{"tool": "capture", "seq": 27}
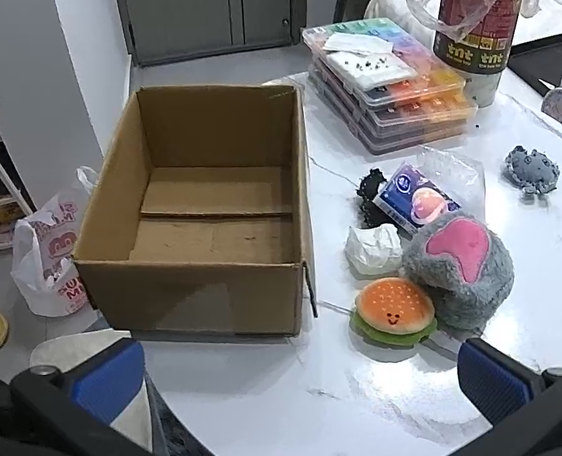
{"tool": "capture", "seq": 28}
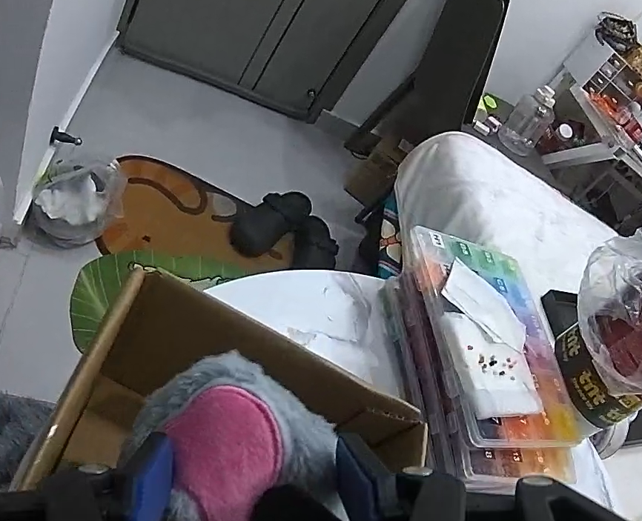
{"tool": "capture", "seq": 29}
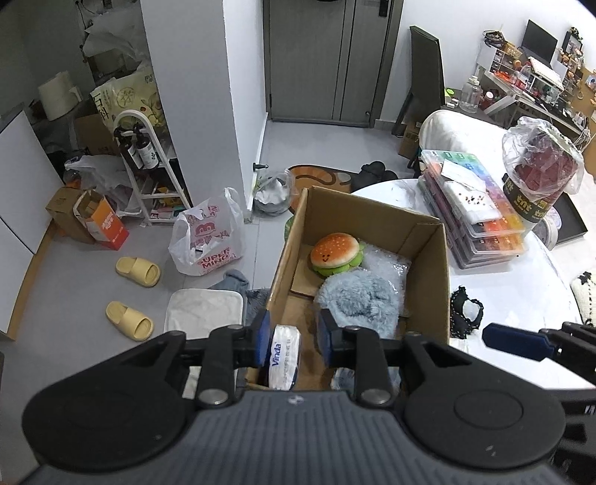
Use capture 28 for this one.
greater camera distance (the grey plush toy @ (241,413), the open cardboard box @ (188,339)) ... The open cardboard box.
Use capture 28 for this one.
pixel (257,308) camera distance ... 15 in.
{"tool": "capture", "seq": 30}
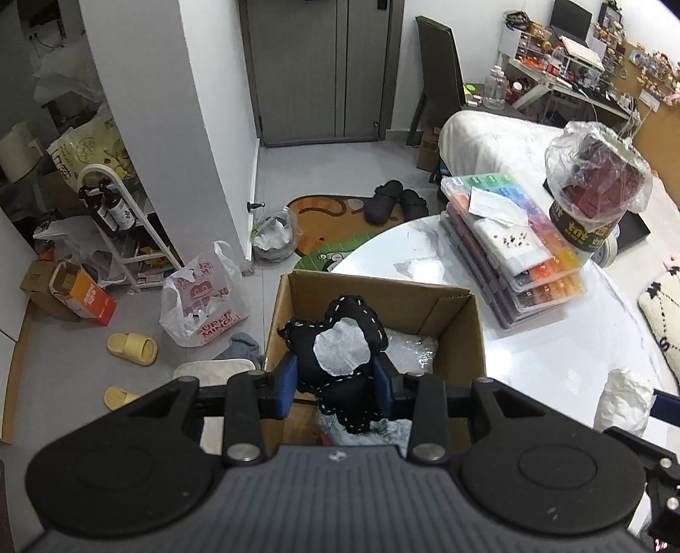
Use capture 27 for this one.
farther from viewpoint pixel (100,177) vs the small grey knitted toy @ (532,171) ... The small grey knitted toy @ (532,171).
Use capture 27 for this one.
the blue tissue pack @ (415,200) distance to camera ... 16 in.
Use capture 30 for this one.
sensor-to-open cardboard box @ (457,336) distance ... 10 in.
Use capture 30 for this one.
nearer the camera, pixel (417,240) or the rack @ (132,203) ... Pixel (417,240).
